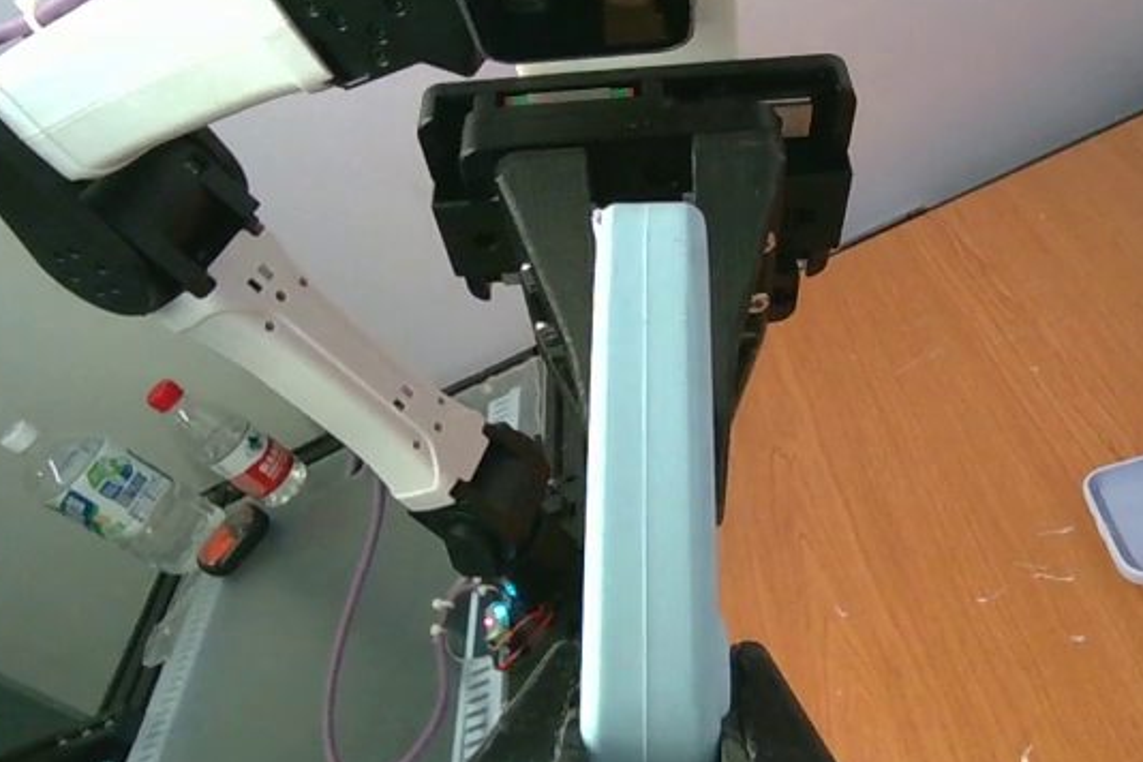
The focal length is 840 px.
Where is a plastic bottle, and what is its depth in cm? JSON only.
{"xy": [217, 437], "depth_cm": 85.3}
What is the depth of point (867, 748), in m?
0.46
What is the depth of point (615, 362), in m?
0.09
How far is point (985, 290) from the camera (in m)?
0.64
